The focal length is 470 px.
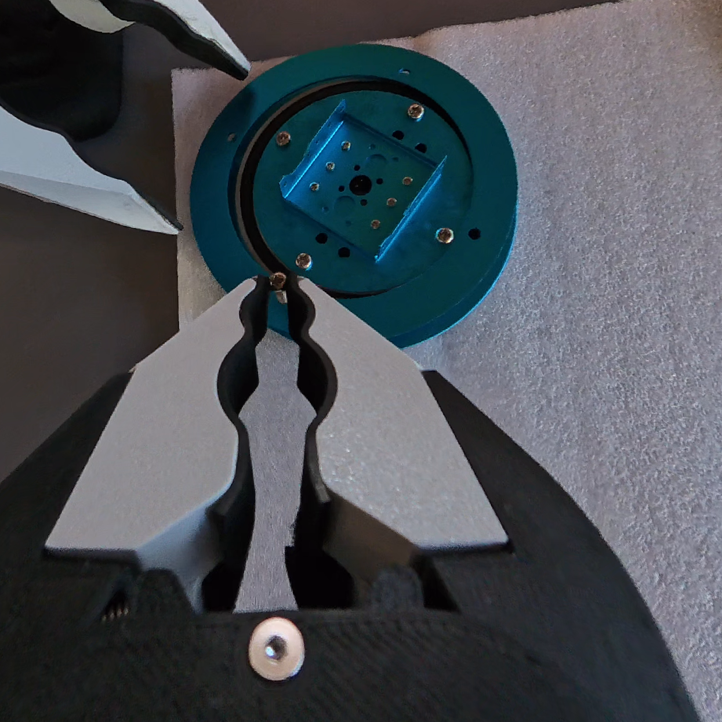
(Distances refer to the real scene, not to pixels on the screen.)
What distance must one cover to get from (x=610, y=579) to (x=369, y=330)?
0.203 ft

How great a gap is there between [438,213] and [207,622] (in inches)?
5.89

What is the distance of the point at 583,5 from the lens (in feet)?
0.641

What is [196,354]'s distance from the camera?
97 millimetres

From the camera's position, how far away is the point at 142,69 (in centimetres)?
19.5

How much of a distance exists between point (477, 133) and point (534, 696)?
16.9 cm

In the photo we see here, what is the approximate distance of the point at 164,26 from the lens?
0.145 m

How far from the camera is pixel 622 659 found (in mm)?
61

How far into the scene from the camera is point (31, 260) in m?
0.193

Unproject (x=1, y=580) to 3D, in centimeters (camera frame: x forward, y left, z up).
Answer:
(5.6, 4.7, -2.8)

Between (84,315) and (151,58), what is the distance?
12.4 centimetres

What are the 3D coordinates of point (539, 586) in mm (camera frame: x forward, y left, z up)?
(67, -22, -28)

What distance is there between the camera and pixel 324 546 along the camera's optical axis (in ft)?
0.258

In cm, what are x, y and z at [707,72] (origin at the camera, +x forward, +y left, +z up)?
(19.2, -12.7, 11.0)

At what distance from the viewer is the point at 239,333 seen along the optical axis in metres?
0.104

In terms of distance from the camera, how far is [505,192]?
0.561ft

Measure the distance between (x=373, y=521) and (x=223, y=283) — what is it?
12.4 cm
